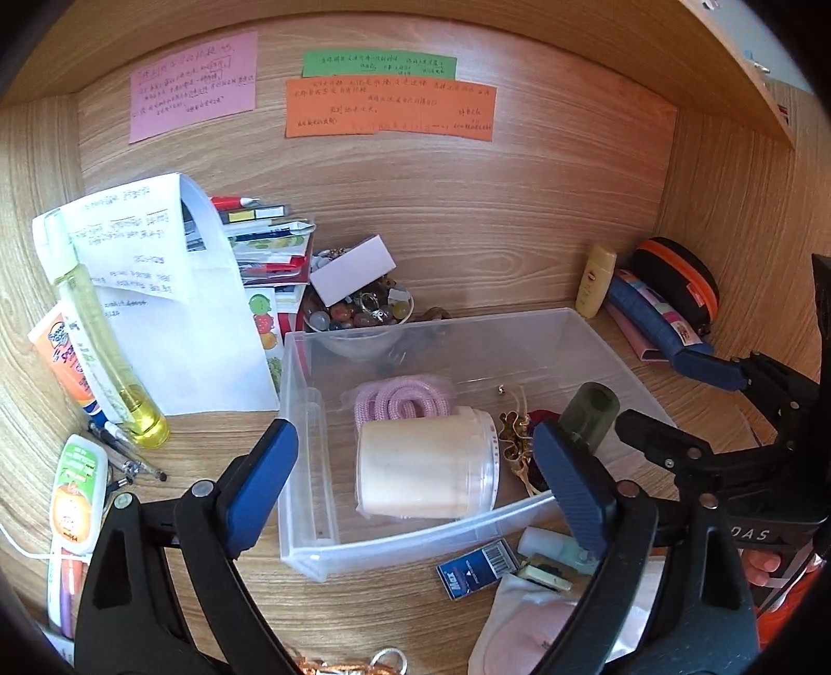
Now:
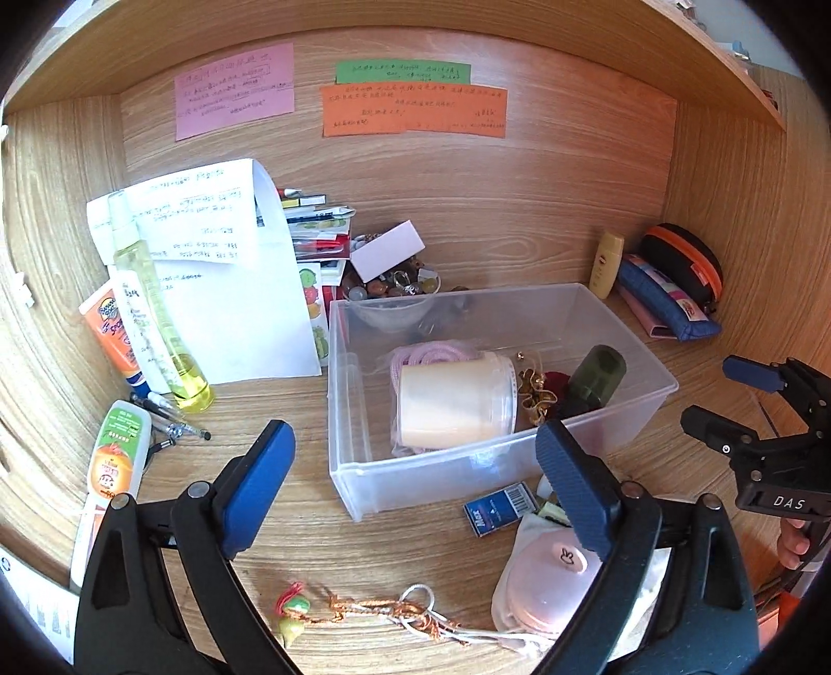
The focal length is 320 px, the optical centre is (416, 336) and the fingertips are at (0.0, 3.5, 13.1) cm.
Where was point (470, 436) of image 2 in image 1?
[443, 508]
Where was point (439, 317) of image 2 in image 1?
[411, 343]
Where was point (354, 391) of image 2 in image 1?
[315, 432]
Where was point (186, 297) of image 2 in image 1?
[132, 324]
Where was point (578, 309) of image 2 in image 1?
[567, 337]
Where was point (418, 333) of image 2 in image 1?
[388, 362]
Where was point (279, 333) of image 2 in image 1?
[231, 364]
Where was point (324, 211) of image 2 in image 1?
[280, 226]
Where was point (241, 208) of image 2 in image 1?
[170, 234]
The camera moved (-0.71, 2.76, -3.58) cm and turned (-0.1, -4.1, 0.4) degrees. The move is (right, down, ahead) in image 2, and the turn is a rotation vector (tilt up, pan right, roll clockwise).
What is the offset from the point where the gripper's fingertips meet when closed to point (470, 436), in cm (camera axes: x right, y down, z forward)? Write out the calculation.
In image 1: (443, 508)
Lens distortion: too large to triangulate
Depth by eye ≈ 17.4 cm
Right of the camera ≈ 3.1 cm
Down from the camera ≈ 5.7 cm
From the fingertips = (right, down, depth) - fingertips = (3.1, 5.7, 17.4) - (0.0, 3.5, 13.1) = (3.1, 2.2, 4.3) cm
Between the fingers? no
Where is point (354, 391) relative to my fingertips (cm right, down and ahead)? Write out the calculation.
In image 1: (315, 432)
Lens distortion: too large to triangulate
Depth by eye ≈ 27.4 cm
Right of the camera ≈ -5.4 cm
Down from the camera ≈ 4.9 cm
From the fingertips = (right, down, depth) - fingertips = (-5.4, 4.9, 27.4) - (0.0, 3.5, 13.1) = (-5.4, 1.4, 14.3) cm
Between the fingers? no
